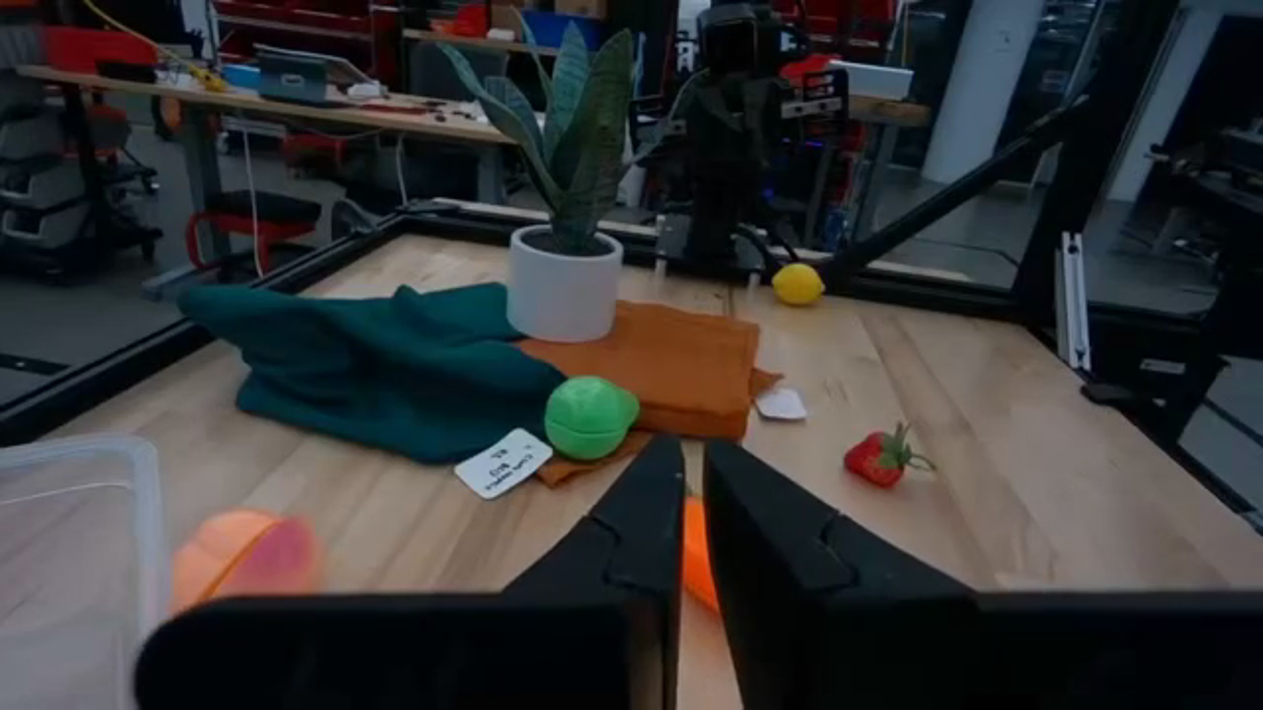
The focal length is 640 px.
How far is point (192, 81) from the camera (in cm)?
239.2
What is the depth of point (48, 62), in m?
2.427
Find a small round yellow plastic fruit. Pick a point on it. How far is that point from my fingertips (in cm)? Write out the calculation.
Where the fingertips would meet: at (695, 472), depth ~ 11.0 cm
Small round yellow plastic fruit: at (796, 283), depth ~ 68.9 cm
Forward = object depth - fingertip depth = 68.9 - 11.0 = 57.9 cm
Right of the fingertips ~ 16.2 cm
Down from the fingertips ~ -10.3 cm
Straight-line distance = sqrt(forward**2 + right**2 + down**2) = sqrt(57.9**2 + 16.2**2 + (-10.3)**2) = 61.0 cm
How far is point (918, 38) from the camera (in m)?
4.679
